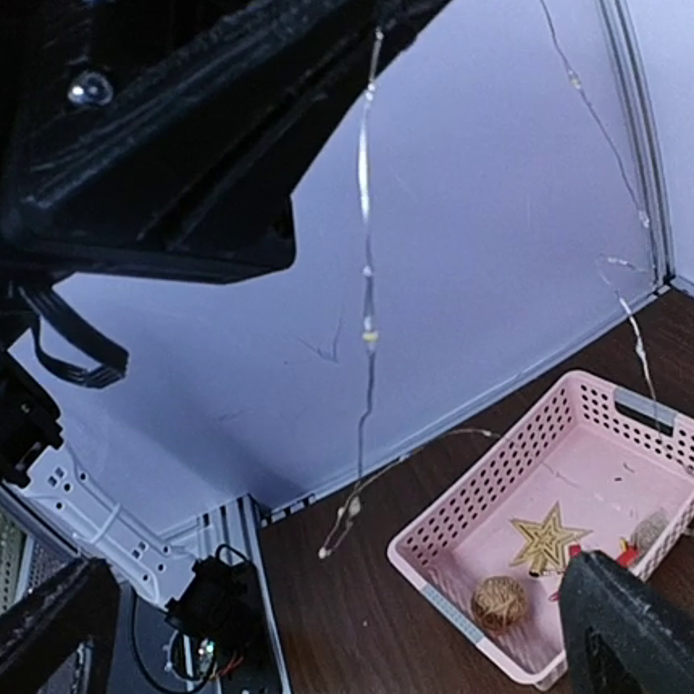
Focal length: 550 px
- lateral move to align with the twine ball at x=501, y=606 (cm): 15.2 to the right
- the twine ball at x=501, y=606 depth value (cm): 42.9
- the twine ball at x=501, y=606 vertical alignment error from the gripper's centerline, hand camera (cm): 33.7 down
